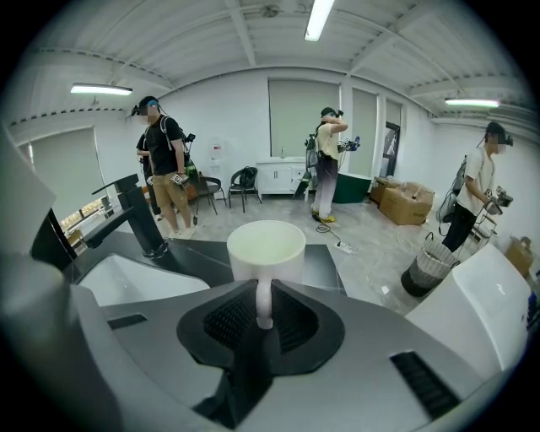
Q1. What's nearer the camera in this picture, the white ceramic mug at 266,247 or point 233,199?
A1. the white ceramic mug at 266,247

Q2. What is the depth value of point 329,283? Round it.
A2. approx. 0.2 meters

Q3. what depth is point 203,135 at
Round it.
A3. approx. 2.3 meters

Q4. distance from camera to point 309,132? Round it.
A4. approx. 2.4 meters

